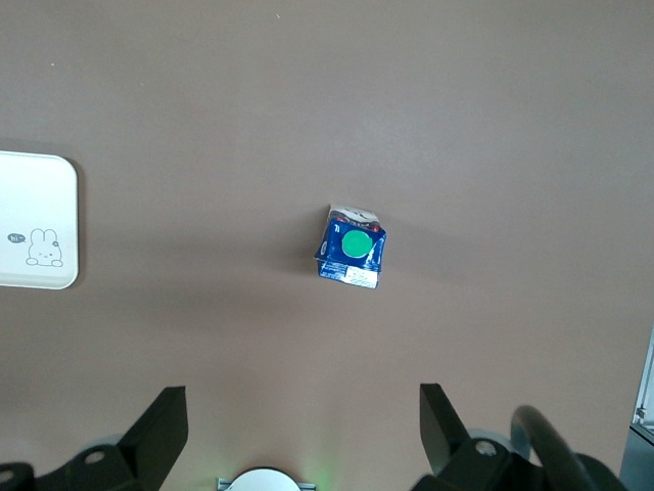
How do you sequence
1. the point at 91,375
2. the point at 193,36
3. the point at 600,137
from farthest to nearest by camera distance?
the point at 91,375 > the point at 600,137 > the point at 193,36

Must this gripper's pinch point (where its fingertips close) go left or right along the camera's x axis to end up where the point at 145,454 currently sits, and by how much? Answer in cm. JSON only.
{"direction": "left", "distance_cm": 4.4}

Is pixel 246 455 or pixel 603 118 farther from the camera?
pixel 246 455

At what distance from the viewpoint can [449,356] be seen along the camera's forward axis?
0.700 metres

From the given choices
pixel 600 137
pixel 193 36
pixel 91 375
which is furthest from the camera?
pixel 91 375

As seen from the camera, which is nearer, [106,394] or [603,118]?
[603,118]

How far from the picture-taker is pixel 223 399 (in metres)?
0.701

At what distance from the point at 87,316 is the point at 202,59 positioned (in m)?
0.468

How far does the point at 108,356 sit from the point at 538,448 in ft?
2.416

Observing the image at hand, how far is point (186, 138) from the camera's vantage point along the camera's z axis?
2.066 ft

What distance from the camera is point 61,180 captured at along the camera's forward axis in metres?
0.629

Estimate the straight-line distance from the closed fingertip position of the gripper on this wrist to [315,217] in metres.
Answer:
0.503

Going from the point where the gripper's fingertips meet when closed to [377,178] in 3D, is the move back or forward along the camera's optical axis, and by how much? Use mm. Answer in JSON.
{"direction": "forward", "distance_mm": 484}

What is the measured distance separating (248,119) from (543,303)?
590 mm

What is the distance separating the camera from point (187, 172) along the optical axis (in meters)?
0.638

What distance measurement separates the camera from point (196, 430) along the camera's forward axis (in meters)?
0.710

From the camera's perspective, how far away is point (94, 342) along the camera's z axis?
2.225 feet

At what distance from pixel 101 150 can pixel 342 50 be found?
16.35 inches

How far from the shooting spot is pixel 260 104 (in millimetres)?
624

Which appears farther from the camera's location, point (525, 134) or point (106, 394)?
point (106, 394)

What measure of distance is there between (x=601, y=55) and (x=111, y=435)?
1.052 m

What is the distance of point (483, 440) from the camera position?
10.5cm

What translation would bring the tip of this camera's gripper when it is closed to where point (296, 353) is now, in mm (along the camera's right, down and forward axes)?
(-46, 126, 528)

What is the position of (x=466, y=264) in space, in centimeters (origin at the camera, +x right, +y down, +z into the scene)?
(23.4, 3.0, 67.4)

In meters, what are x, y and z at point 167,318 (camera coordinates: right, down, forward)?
(-0.278, 0.122, 0.675)

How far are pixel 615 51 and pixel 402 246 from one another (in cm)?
45.7

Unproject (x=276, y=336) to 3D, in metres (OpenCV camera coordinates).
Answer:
(-0.092, 0.154, 0.685)
